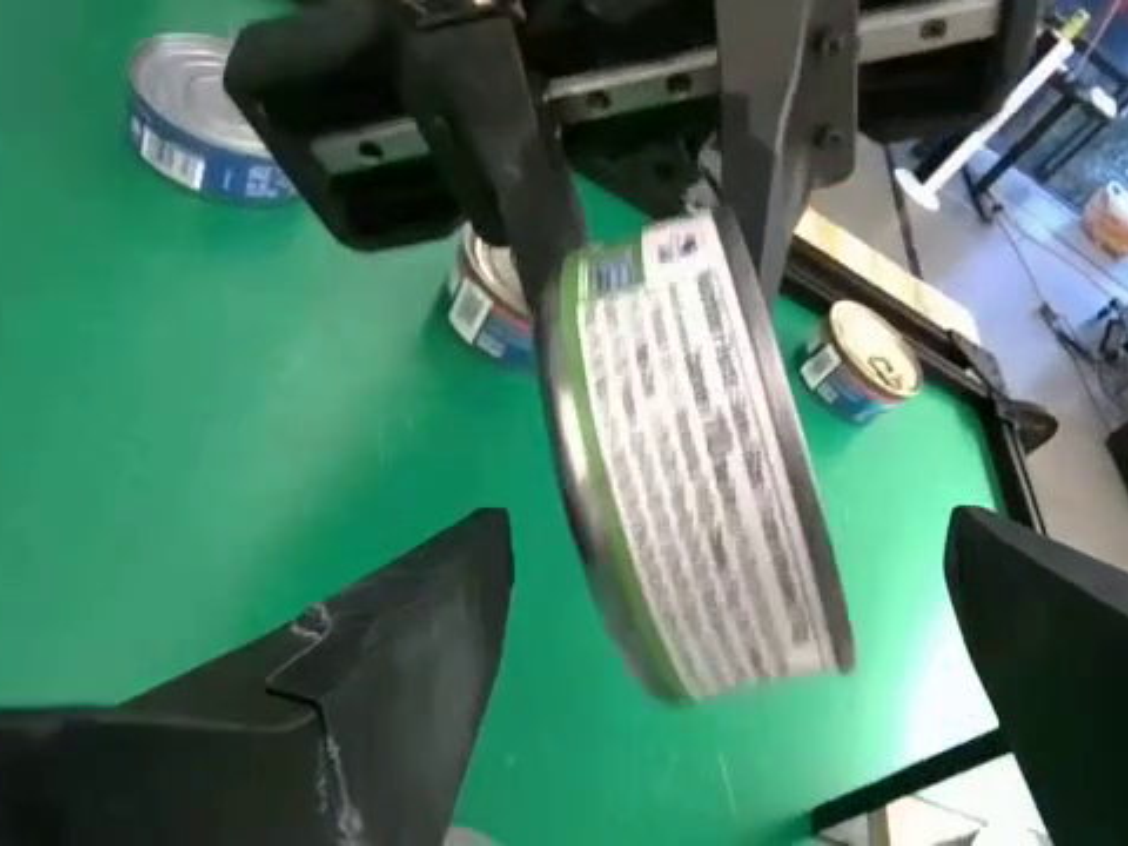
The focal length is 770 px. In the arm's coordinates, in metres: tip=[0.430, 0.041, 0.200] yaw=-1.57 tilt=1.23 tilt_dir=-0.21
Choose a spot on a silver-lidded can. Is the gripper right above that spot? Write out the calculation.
Silver-lidded can: pixel (687, 480)
Where the gripper would land: (751, 551)
Gap right in the picture ≈ -0.014 m
Gap up in the picture ≈ 0.002 m
Picture right, in the arm's axes = (cos(yaw), sin(yaw)) = (cos(-1.57), sin(-1.57)) = (0.001, -1.000)
Picture up, in the arm's axes = (-sin(yaw), cos(yaw)) = (1.000, 0.001)
Move = gap right × picture right + gap up × picture up = -0.014 × (0.001, -1.000) + 0.002 × (1.000, 0.001) = (0.002, 0.014) m
Target = tip + move = (0.430, 0.041) + (0.002, 0.014) = (0.432, 0.055) m
Distance to move = √(0.002² + 0.014²) = 0.014 m
Lined up (within 0.02 m)? 0.014 < 0.02, so yes
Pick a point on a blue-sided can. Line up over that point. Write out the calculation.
Blue-sided can: pixel (858, 367)
Where the gripper would land: (751, 551)
Gap right in the picture ≈ 0.224 m
Gap up in the picture ≈ 0.339 m
Picture right, in the arm's axes = (cos(yaw), sin(yaw)) = (cos(-1.57), sin(-1.57)) = (0.001, -1.000)
Picture up, in the arm's axes = (-sin(yaw), cos(yaw)) = (1.000, 0.001)
Move = gap right × picture right + gap up × picture up = 0.224 × (0.001, -1.000) + 0.339 × (1.000, 0.001) = (0.339, -0.224) m
Target = tip + move = (0.430, 0.041) + (0.339, -0.224) = (0.769, -0.183) m
Distance to move = √(0.339² + (-0.224)²) = 0.406 m
Lined up to begin with (within 0.02 m)? 0.406 ≥ 0.02, so no
